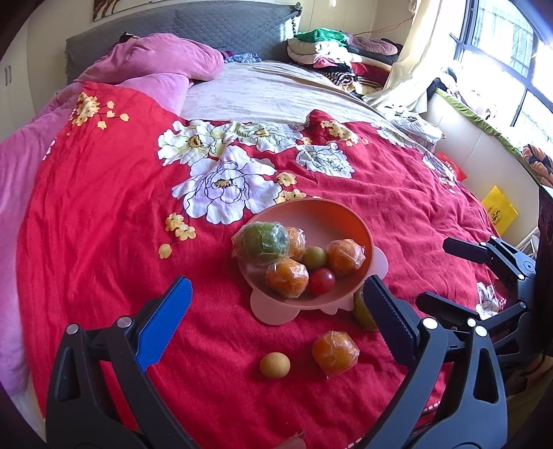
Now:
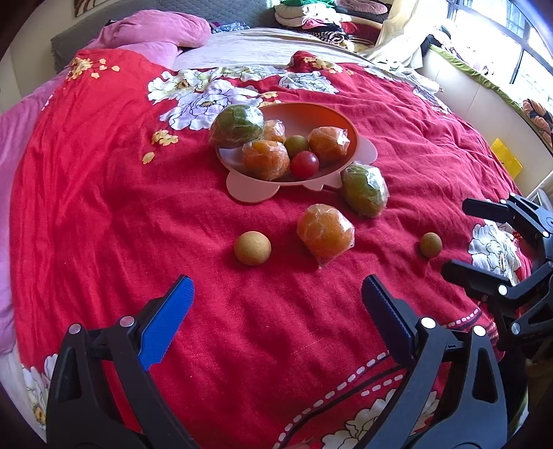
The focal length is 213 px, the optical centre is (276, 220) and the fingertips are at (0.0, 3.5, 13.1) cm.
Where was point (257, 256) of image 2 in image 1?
[278, 372]
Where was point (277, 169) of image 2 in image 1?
[298, 293]
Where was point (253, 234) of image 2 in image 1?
[276, 355]
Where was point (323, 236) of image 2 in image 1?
[335, 364]
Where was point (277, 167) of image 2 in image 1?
[298, 292]
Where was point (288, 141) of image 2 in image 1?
[307, 254]
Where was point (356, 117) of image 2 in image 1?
[370, 210]
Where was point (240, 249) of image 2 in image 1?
[264, 367]
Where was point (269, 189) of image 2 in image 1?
[290, 313]
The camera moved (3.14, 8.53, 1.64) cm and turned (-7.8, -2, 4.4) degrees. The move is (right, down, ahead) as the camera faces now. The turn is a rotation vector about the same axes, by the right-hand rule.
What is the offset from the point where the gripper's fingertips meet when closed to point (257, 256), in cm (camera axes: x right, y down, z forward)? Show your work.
In image 1: (278, 372)
Lens distortion: too large to triangulate
Depth ≈ 14.7 cm
Right of the camera = (x - centre x) · depth / focal length = (257 - 276) · 14.7 / 213 = -1.3 cm
Down from the camera = (y - centre y) · depth / focal length = (256 - 220) · 14.7 / 213 = 2.5 cm
From the fingertips = (right, down, depth) - fingertips = (-1.3, 2.5, 14.7) - (0.0, 3.5, 13.1) = (-1.3, -1.0, 1.6) cm
Is that point where the fingertips would close? no
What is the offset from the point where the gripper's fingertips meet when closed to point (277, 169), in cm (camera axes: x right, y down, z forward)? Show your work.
In image 1: (298, 293)
Lens distortion: small
With the camera's turn undone = (298, 293) rotated by (7.8, 2, -4.4) degrees = (309, 260)
Disparity in y = 260 - 169 = 91 px
Pixels from centre = 260 - 220 = 40 px
Depth = (focal length · move down - pixels from centre · move ahead) / disparity = (213 · 8.53 - 40 · 1.64) / 91 = (1816.89 - 65.6) / 91 = 1751.29 / 91 = 19.2 cm
Right of the camera = (x - centre x) · depth / focal length = (277 - 276) · 19.2 / 213 = 0.1 cm
Down from the camera = (y - centre y) · depth / focal length = (169 - 220) · 19.2 / 213 = -4.6 cm
From the fingertips = (right, down, depth) - fingertips = (0.1, -4.6, 19.2) - (0.0, 3.5, 13.1) = (0.1, -8.1, 6.1) cm
Is that point where the fingertips would close? no
